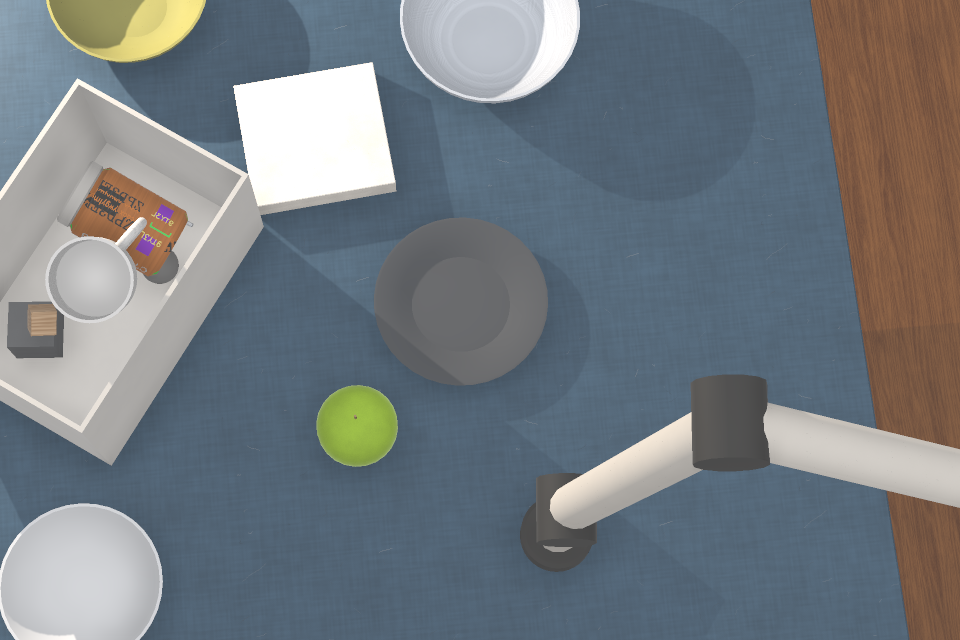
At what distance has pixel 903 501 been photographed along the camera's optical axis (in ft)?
8.523

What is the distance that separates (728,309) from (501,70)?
361mm

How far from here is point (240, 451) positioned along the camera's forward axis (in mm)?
1980

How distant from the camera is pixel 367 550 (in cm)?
195.7

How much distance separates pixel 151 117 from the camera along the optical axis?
6.798 feet

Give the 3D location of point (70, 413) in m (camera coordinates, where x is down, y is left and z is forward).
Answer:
(0.097, 0.426, 1.984)

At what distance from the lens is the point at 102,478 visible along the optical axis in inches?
77.55

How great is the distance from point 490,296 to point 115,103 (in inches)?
17.25

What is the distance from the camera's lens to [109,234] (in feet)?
6.269

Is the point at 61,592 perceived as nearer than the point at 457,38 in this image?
Yes

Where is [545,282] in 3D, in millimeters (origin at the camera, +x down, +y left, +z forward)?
(-40, -69, 2015)

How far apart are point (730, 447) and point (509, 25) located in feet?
2.785

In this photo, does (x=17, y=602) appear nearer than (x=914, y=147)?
Yes

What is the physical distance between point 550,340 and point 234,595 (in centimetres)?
42.2

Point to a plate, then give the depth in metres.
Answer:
(460, 301), 2.022 metres

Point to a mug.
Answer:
(93,276)

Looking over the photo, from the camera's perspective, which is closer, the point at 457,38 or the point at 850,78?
the point at 457,38

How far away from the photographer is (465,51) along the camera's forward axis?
209.5cm

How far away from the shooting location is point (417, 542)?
196.0cm
